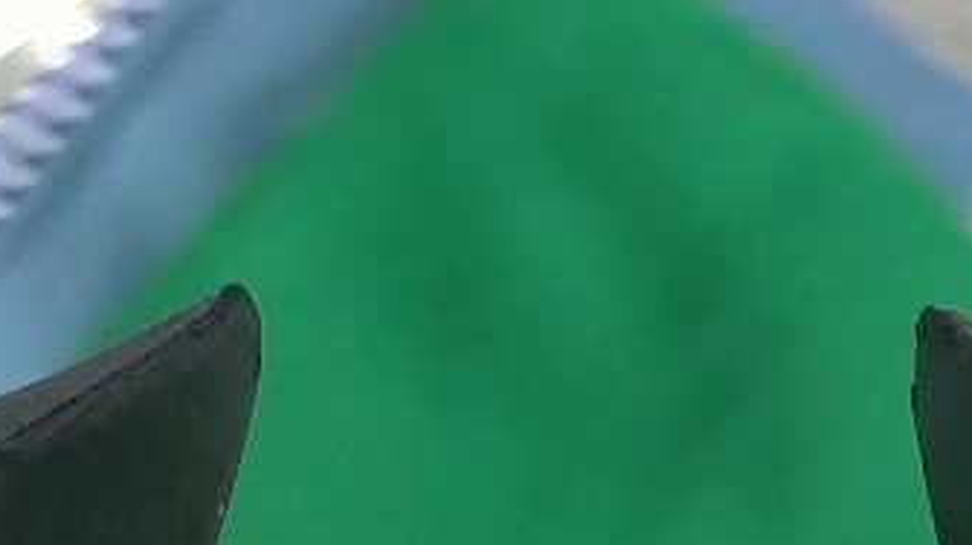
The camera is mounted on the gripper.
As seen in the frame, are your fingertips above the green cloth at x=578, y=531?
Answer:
yes
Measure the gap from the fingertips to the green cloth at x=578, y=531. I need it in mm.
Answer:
143
